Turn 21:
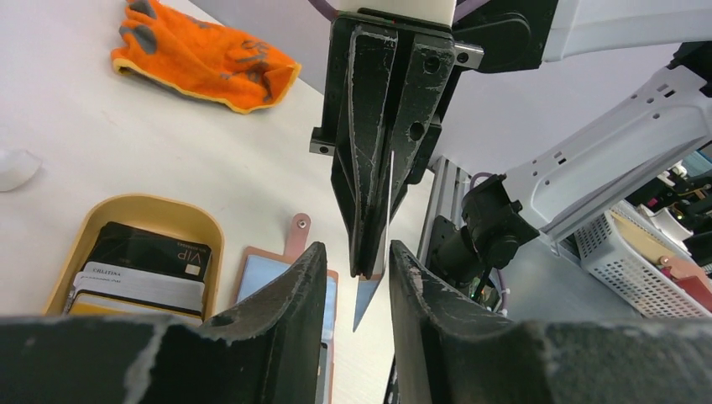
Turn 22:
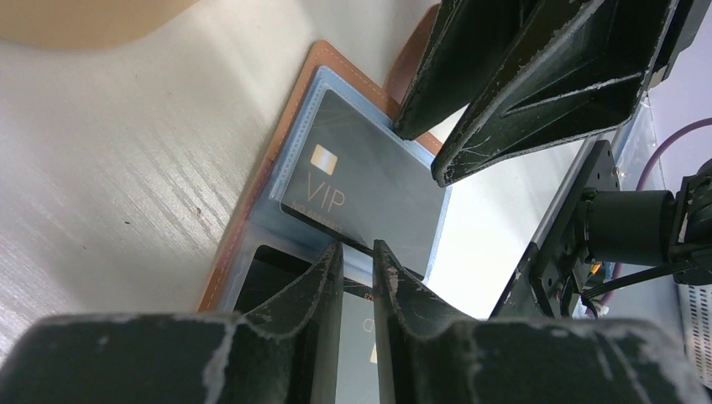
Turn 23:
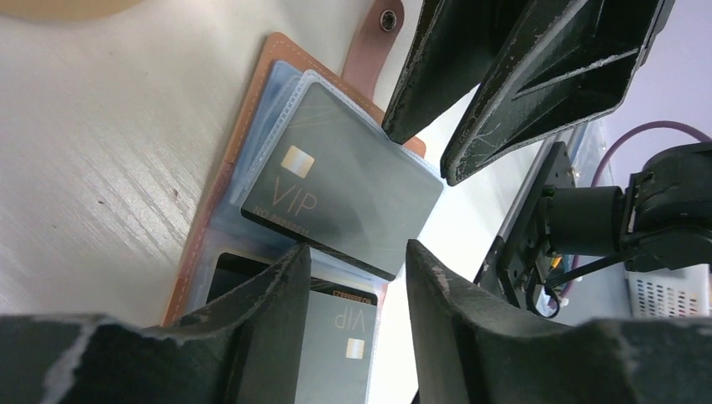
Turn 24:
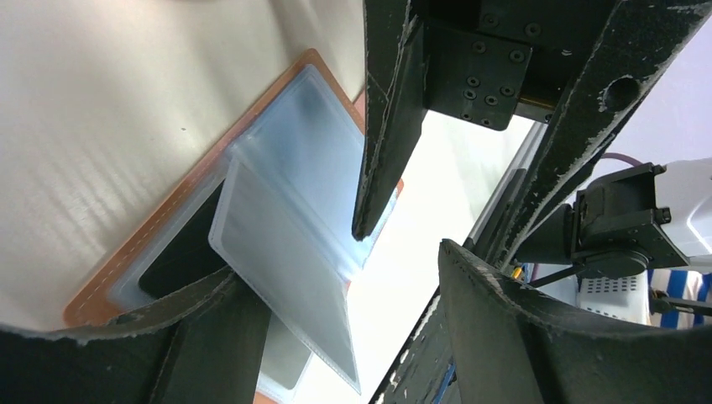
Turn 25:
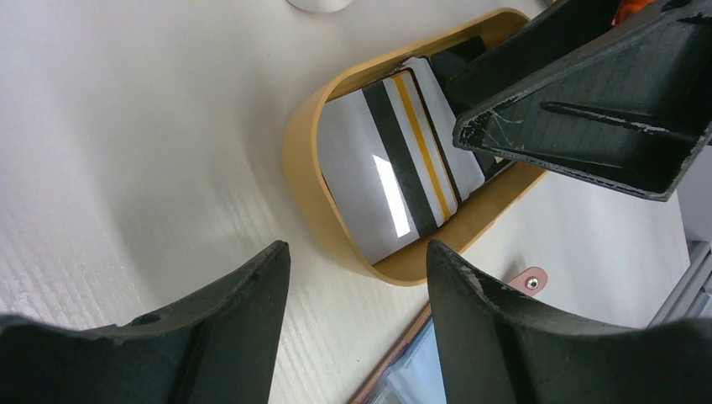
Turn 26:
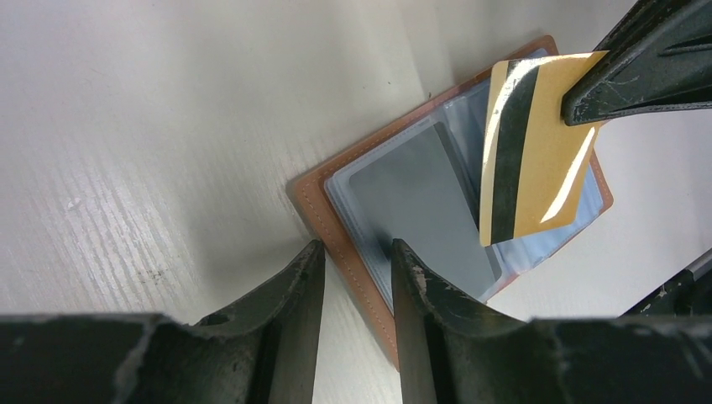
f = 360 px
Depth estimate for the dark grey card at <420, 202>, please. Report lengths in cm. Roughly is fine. 16
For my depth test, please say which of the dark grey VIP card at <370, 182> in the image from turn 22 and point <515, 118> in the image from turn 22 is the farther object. dark grey VIP card at <370, 182> in the image from turn 22
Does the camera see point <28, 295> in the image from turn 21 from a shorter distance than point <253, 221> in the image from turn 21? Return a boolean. true
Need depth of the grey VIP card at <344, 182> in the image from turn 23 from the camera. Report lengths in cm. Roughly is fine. 15
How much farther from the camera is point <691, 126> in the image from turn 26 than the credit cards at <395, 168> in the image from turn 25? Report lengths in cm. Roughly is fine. 6
